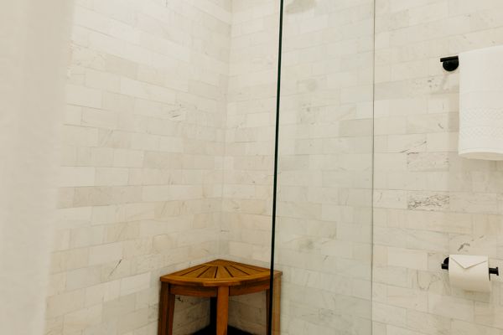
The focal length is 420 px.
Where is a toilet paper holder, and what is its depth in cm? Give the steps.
Position in the image: (490, 269)
Edge pixels: (442, 264), (499, 271)
Span in the image = √((499 - 442)² + (271 - 264)²) = 57 px
Actual span ≈ 15.0 cm
Depth = focal length × actual span / span in the image = 420 × 15.0 / 57 = 110.5 cm
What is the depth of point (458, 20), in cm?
123.6
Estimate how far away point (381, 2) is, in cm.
136.2
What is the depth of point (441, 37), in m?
1.256
